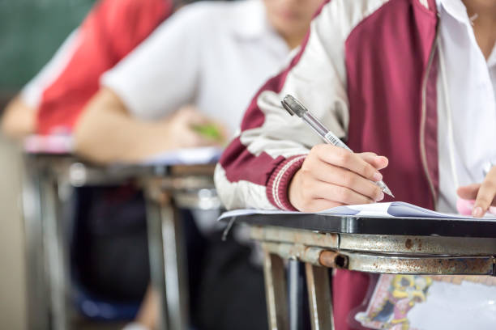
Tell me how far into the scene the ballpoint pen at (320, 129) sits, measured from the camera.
102.0 centimeters.
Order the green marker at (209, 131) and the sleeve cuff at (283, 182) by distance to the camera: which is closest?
The sleeve cuff.
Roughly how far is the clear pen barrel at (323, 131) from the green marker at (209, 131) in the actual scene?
97.2 centimeters.
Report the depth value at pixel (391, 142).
112.0 centimeters.
